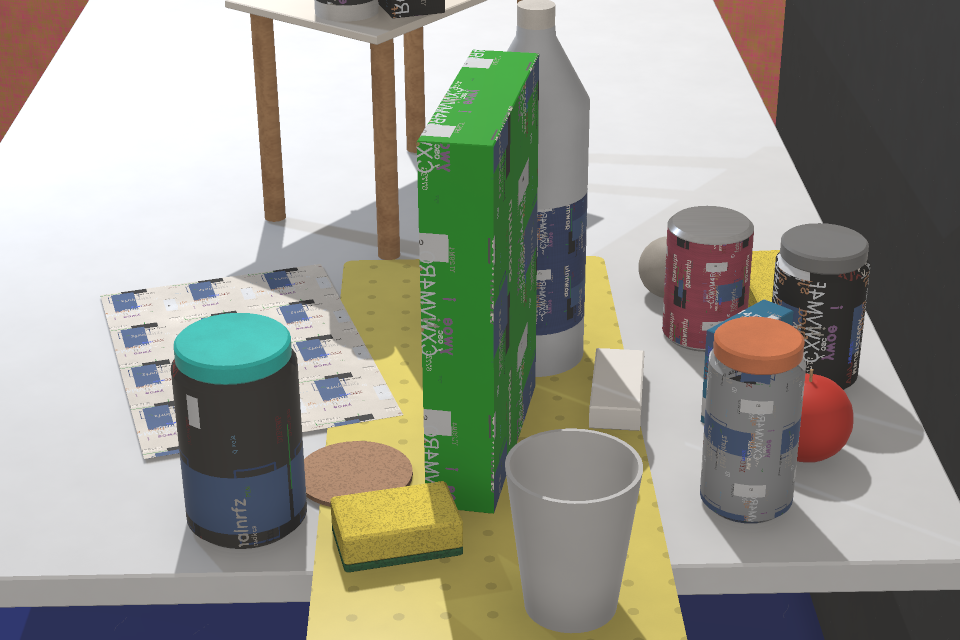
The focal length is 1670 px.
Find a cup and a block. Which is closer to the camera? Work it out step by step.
Cup: at (572, 534), depth ≈ 105.8 cm
Block: at (617, 389), depth ≈ 135.0 cm
Compare the depths: 105.8 < 135.0
Closer: cup
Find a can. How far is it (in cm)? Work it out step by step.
Pixel: (705, 272)
Endpoints: (704, 351), (711, 206)
Size in pixels = sqrt((711 - 704)^2 + (351 - 206)^2) = 145 px
Real size ≈ 12.6 cm
Depth = focal length * real size / size in pixels = 1670 * 12.6 / 145 = 145.1 cm
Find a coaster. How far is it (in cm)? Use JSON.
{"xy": [354, 470], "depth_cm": 127.7}
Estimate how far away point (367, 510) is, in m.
1.184
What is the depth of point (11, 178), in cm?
180.6
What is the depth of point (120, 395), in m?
1.393
